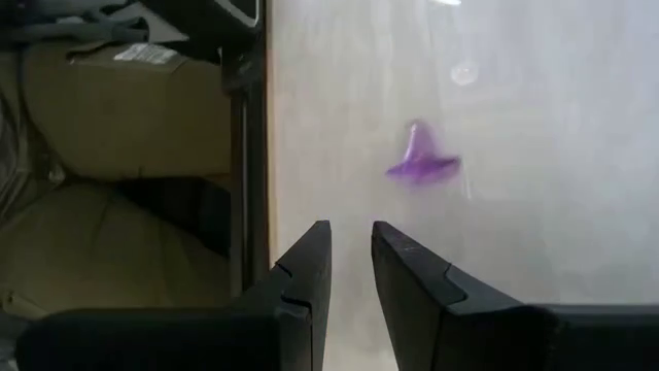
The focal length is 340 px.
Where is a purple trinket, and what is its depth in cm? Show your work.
Pixel: (422, 164)
Opposite edges: (407, 149), (455, 174)
Size in pixels = sqrt((455 - 407)^2 + (174 - 149)^2) = 54 px
Actual size: about 1.9 cm
Distance = focal length * actual size / size in pixels = 340 * 1.9 / 54 = 12.0 cm
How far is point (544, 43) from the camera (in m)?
0.110
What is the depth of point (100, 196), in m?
0.504
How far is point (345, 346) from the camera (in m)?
0.122
